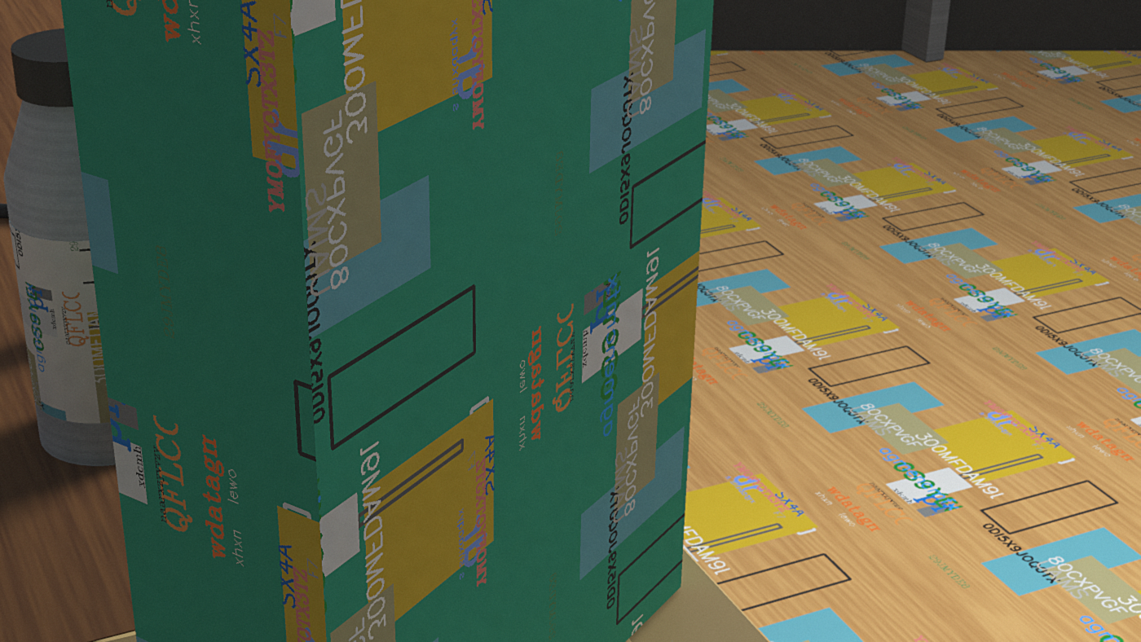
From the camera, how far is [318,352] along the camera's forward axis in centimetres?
31.6

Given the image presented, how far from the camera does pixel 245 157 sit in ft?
0.998

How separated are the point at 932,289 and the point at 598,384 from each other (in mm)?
2149

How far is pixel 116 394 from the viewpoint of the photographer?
0.350 meters

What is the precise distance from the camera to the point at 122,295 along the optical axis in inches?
13.26

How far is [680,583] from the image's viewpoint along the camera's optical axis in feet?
1.593

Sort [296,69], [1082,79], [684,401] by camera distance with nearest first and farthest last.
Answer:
[296,69], [684,401], [1082,79]

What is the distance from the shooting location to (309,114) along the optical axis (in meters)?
0.296

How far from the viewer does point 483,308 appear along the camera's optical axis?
360mm

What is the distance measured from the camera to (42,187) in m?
0.497

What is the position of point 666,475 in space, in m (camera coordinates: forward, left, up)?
(0.459, -0.025, -0.040)

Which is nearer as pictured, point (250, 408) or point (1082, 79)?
point (250, 408)

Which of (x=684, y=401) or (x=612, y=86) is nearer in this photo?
(x=612, y=86)

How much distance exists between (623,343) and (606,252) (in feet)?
0.092

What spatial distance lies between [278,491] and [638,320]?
11.7 centimetres

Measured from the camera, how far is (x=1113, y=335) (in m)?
2.387

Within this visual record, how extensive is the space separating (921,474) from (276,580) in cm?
178.8

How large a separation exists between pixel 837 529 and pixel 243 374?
5.542ft

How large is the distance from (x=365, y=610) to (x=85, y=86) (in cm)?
11.5

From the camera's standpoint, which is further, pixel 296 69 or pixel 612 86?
pixel 612 86

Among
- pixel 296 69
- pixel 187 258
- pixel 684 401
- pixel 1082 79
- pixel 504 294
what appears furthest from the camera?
pixel 1082 79

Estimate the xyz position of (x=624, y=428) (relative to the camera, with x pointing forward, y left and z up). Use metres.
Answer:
(0.431, -0.013, -0.026)

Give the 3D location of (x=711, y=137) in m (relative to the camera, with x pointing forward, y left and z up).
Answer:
(3.006, -0.239, 0.311)
